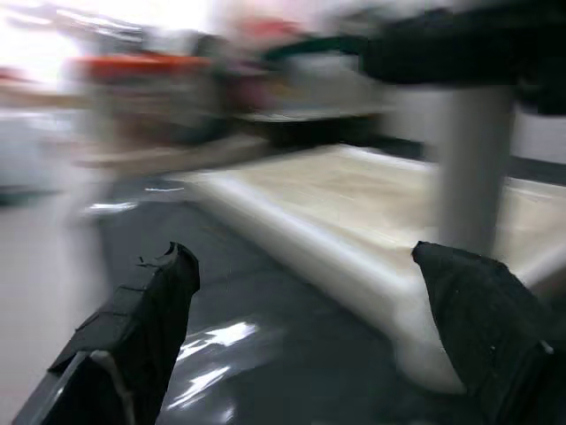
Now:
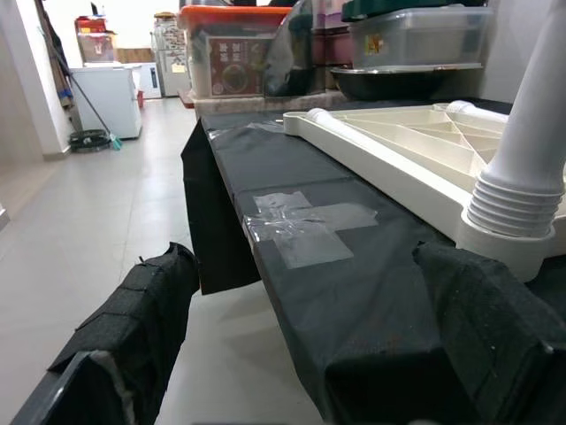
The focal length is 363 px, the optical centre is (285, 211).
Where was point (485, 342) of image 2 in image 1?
on the gripper
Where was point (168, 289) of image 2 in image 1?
on the gripper
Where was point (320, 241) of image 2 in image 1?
hidden
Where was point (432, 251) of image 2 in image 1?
on the gripper
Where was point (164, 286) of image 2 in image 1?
on the gripper
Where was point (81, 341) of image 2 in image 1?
on the gripper
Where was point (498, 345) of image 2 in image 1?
on the gripper
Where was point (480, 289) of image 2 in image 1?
on the gripper
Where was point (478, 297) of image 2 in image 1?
on the gripper
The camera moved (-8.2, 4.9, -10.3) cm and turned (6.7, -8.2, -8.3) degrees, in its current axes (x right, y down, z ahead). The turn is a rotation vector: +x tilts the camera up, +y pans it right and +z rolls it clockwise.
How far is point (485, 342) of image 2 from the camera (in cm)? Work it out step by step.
In image 1: it moves with the camera, so can't triangulate
Depth by eye ≈ 7.3 cm
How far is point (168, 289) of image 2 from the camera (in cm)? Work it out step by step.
In image 1: it moves with the camera, so can't triangulate
Depth by eye ≈ 8.6 cm
